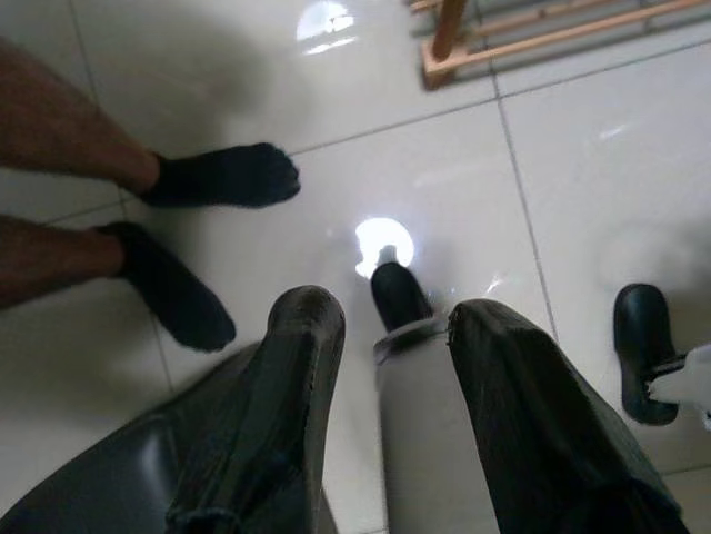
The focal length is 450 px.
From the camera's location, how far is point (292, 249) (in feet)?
2.196

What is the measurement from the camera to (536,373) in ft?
0.222

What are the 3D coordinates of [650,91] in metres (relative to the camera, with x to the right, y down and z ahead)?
(0.400, -0.242, 0.606)

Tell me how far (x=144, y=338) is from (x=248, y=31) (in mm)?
478

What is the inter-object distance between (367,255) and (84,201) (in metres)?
0.429

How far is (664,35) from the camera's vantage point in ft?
1.989

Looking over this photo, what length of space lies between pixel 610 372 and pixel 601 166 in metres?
0.291

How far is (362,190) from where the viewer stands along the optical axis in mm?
653

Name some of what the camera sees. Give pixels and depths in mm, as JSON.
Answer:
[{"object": "tiled floor", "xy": [556, 166], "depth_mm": 630}]

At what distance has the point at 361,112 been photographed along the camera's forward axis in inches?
25.28

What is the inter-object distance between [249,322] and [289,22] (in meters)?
0.434

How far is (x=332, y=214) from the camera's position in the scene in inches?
25.97

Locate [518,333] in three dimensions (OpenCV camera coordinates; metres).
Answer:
(0.027, 0.010, 0.076)

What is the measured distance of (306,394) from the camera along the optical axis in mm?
64

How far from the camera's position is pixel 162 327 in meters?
0.685
